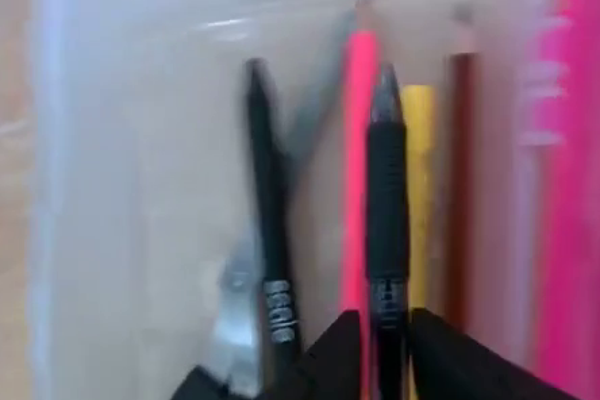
| the tray at column 137, row 202 sideways distance from gripper | 86 mm left |
| TCP lateral offset to the yellow pencil at column 420, row 188 | 11 mm right |
| gripper line to the tray at column 137, row 202, vertical (wrist cam) | 16 mm up |
| finger-to-brown pencil at column 462, row 175 gap | 46 mm |
| approach-axis distance from the fingertips to the tray at column 137, row 202 | 60 mm |
| the yellow pencil at column 420, row 188 approach-axis distance ahead of gripper | 21 mm |
| the black pen at column 387, row 188 distance from viewpoint | 93 mm |
